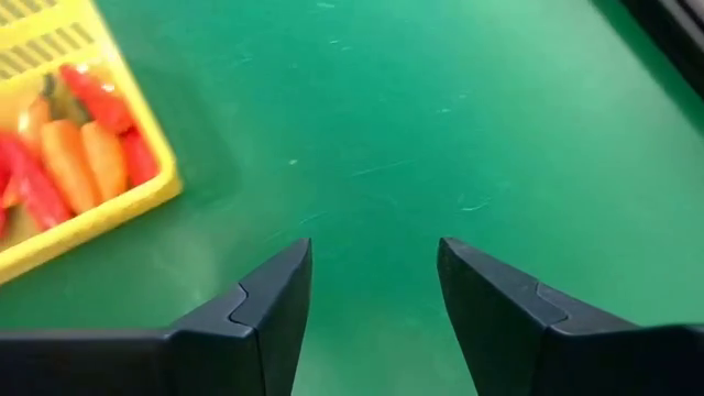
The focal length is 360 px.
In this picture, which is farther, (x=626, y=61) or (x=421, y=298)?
(x=626, y=61)

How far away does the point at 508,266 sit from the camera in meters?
0.085

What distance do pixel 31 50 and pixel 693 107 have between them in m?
0.372

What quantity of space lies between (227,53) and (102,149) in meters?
0.082

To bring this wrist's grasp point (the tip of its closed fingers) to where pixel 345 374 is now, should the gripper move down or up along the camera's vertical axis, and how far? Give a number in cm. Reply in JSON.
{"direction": "down", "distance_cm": 7.1}

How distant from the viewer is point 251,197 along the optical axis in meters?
0.189

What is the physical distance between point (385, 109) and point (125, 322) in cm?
17.4

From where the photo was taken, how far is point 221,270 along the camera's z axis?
0.182m

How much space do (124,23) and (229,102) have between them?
0.244 feet

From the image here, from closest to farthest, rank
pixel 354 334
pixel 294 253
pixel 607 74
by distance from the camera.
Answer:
pixel 294 253, pixel 354 334, pixel 607 74

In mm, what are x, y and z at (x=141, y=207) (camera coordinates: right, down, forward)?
(-100, 4, 170)

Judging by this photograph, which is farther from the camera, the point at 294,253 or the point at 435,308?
the point at 435,308

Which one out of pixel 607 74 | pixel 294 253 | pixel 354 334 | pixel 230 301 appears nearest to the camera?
pixel 230 301

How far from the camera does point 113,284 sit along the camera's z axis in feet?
0.577

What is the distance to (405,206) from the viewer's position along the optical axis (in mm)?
197

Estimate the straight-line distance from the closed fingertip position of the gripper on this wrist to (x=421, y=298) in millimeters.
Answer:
93

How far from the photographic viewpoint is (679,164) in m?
0.218

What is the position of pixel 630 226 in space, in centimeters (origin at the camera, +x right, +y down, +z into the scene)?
(16.5, 1.6, 20.8)

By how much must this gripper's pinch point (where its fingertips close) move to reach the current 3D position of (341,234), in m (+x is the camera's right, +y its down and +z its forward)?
(-0.015, 0.001, 0.082)

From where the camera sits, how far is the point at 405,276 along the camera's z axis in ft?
0.627

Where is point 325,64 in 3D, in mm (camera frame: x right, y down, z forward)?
(-14, -77, 205)

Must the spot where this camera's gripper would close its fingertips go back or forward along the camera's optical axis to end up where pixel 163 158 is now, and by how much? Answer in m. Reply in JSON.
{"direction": "forward", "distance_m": 0.021}

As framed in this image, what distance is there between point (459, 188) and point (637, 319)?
0.412 feet

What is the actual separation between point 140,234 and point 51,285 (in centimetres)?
4.7

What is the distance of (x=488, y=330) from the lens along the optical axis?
7.9cm

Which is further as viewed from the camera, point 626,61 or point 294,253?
point 626,61

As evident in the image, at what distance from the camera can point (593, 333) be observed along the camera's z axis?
2.16 inches
